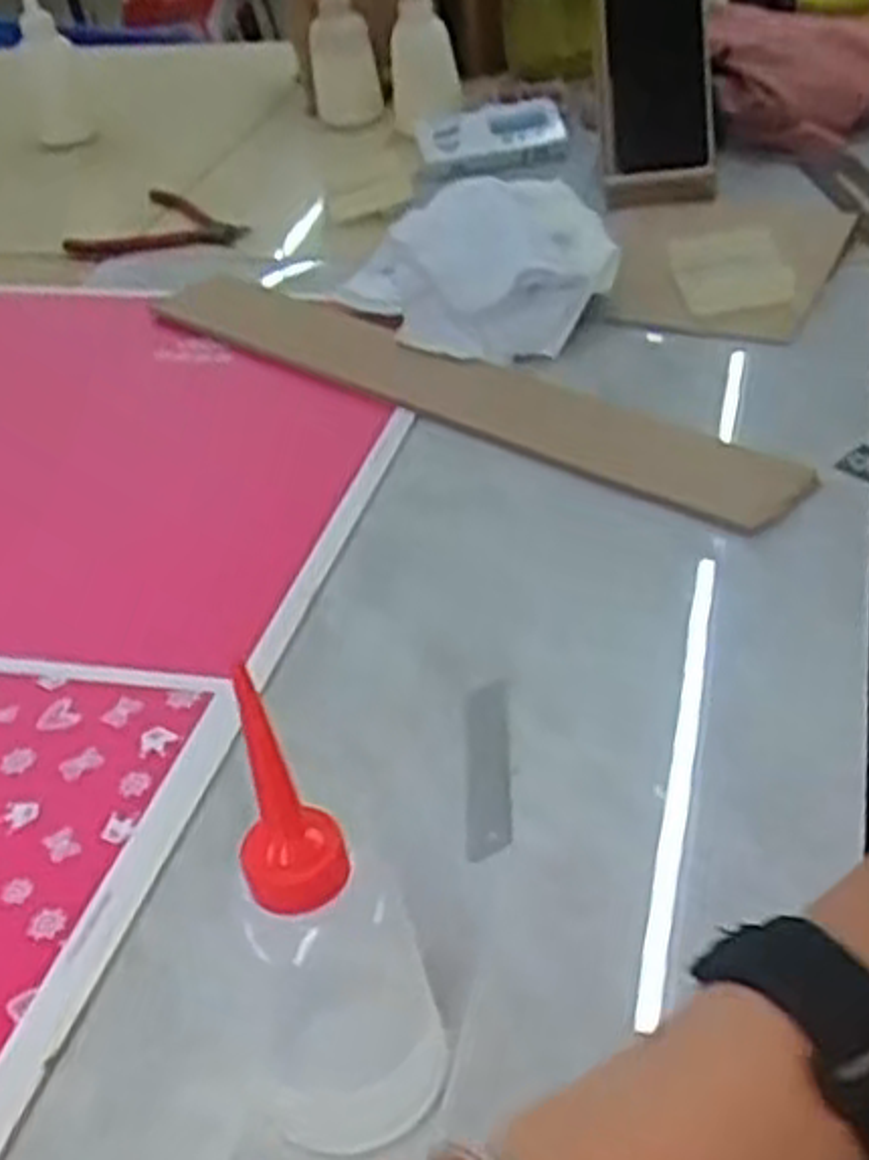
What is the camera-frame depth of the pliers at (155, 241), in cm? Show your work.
Opposite edges: (63, 250), (250, 229)
True size parallel to the image plane ≈ 15.6 cm
Size in the image = sqrt((250 - 63)^2 + (250 - 229)^2) = 188 px
Focal length ≈ 1300 px
Distance = focal length * true size / size in the image = 1300 * 15.6 / 188 = 107.9 cm
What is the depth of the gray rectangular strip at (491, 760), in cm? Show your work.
Opposite edges: (489, 682), (488, 857)
True size parallel to the image plane ≈ 7.5 cm
Size in the image = sqrt((489 - 488)^2 + (857 - 682)^2) = 175 px
Distance = focal length * true size / size in the image = 1300 * 7.5 / 175 = 55.7 cm
